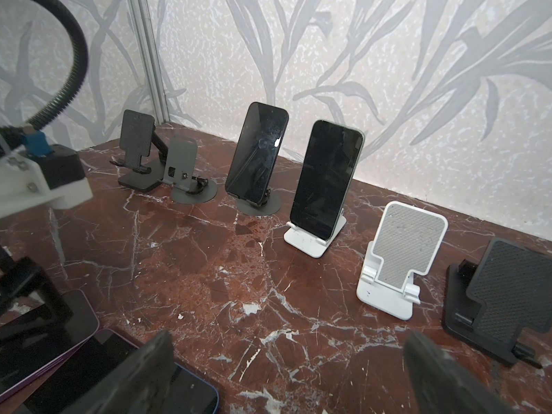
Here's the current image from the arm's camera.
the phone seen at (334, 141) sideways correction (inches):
right 2
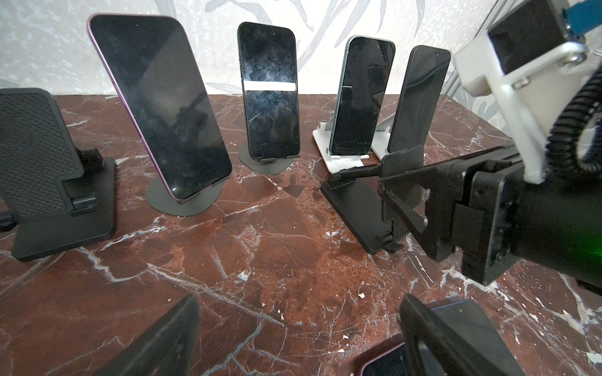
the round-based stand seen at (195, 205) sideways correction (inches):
left 5
